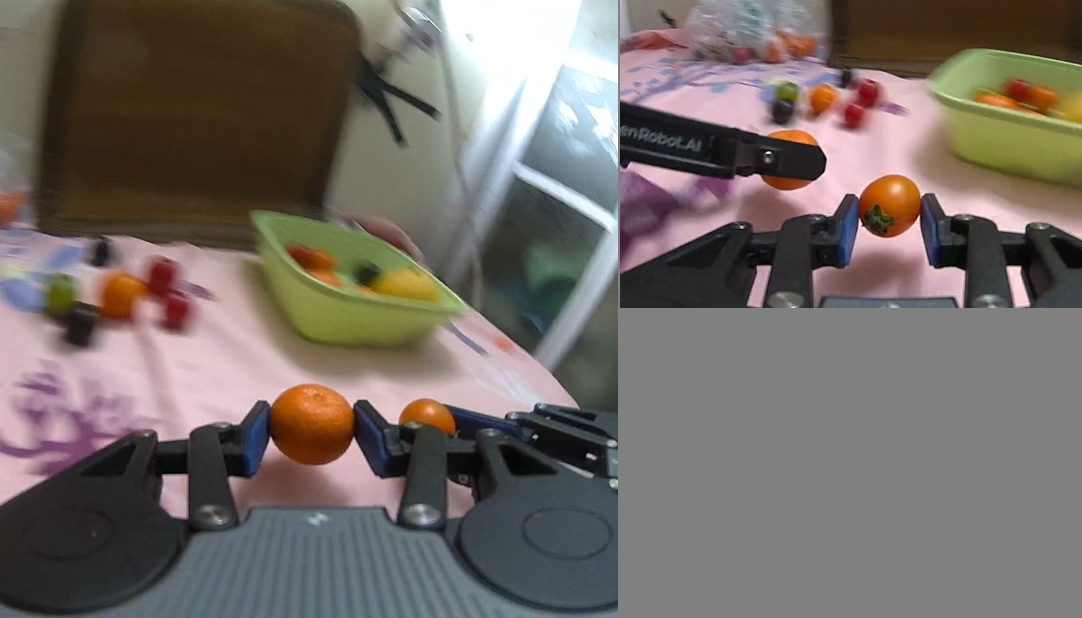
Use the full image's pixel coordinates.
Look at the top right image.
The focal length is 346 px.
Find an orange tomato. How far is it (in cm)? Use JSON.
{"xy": [889, 212], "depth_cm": 13.4}
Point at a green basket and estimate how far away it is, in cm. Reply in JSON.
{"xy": [1025, 143], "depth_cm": 21.6}
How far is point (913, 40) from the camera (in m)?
0.49
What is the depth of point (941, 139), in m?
0.28
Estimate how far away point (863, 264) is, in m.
0.16
